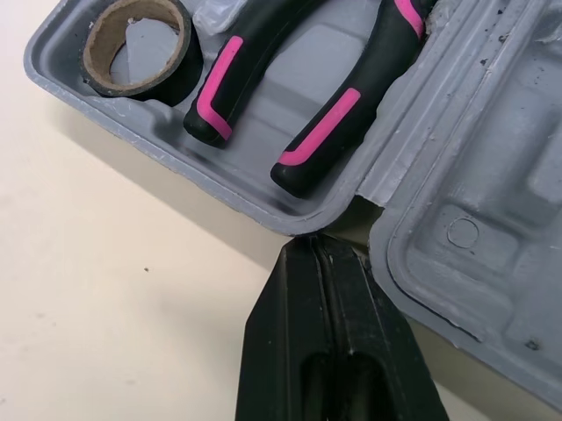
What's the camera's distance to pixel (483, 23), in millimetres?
Its depth is about 90 mm.
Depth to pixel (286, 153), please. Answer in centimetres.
Maybe 9.2 cm.
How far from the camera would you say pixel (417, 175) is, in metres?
That's 0.084 m.
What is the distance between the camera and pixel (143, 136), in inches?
Somewhere near 4.0 in.
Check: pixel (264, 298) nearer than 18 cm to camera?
yes
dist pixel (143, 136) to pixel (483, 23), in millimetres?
Estimated: 98 mm.
